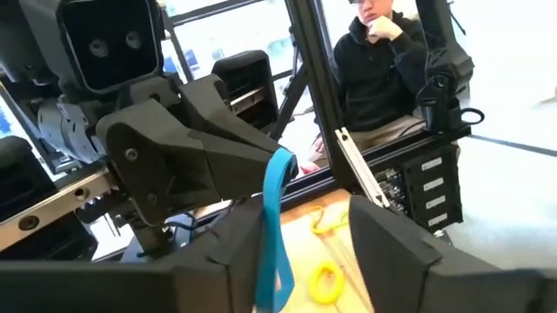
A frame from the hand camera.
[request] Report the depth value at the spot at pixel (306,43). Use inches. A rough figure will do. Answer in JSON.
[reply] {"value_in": 18}
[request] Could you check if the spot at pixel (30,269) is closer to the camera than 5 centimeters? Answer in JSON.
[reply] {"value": true}
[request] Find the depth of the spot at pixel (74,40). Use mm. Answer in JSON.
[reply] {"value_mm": 130}
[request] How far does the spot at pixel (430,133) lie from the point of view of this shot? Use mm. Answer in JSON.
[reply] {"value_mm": 585}
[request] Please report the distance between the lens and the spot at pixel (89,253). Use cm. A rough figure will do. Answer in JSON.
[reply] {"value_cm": 14}
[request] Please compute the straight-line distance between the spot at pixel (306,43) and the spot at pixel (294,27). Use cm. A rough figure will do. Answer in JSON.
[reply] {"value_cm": 3}
